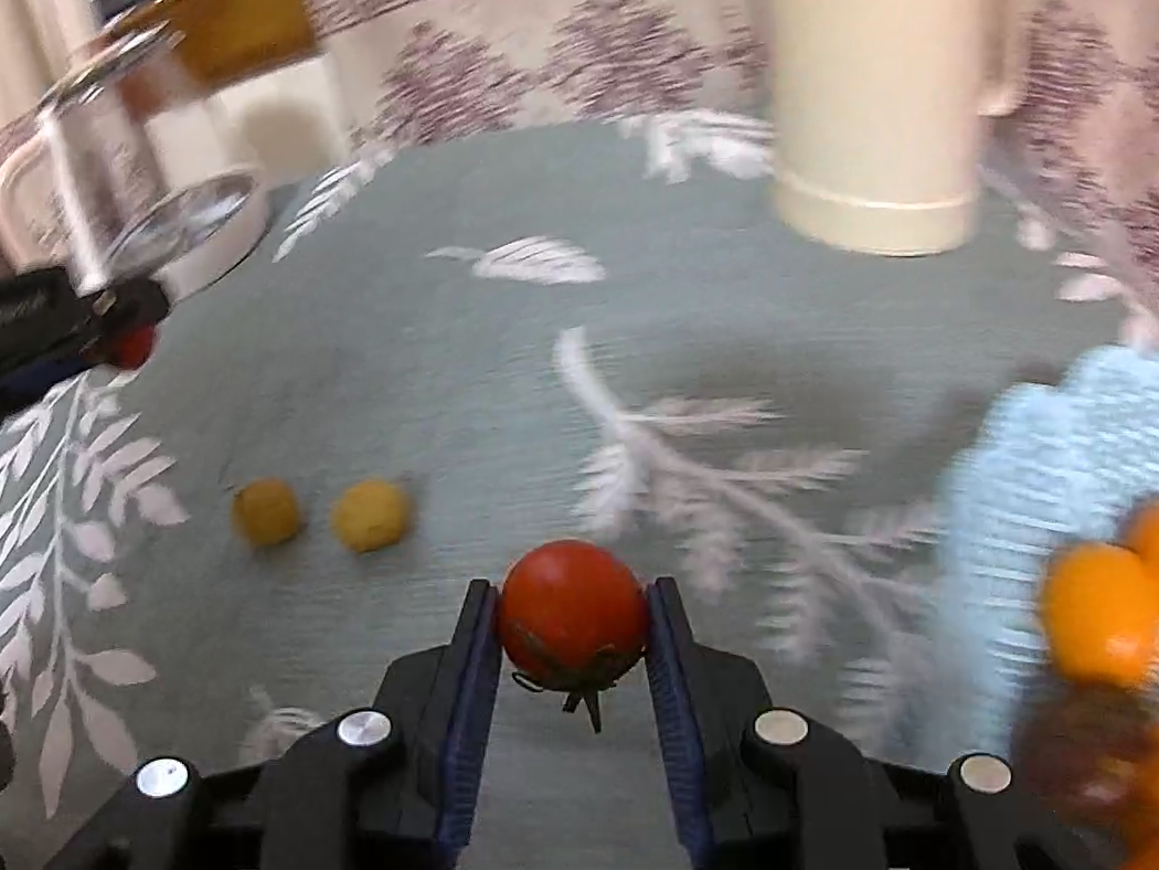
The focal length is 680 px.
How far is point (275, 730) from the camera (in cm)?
18.6
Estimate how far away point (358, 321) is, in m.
0.344
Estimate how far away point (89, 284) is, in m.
0.404
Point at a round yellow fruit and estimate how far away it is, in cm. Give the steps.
Location: (372, 512)
Edges: (361, 483), (382, 548)
Size in pixels = √((382 - 361)² + (548 - 483)²) = 68 px
Real size ≈ 2.4 cm
Distance = focal length × real size / size in pixels = 680 × 2.4 / 68 = 24.0 cm
